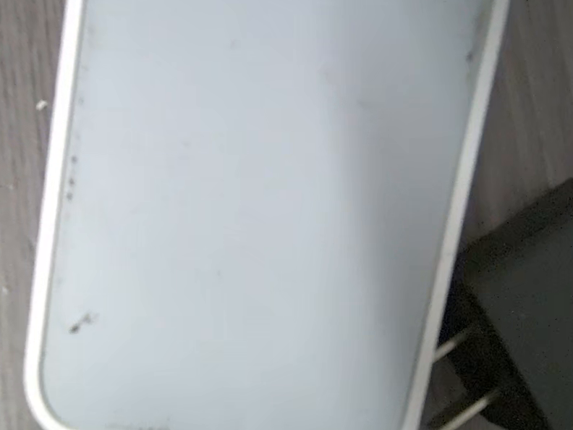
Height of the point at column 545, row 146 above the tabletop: 0.0 centimetres
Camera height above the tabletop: 11.2 centimetres
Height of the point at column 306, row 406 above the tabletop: 2.3 centimetres
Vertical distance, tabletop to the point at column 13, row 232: 0.0 centimetres
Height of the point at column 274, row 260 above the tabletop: 2.5 centimetres
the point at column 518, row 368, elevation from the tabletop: 2.5 centimetres
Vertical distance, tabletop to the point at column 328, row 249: 2.6 centimetres
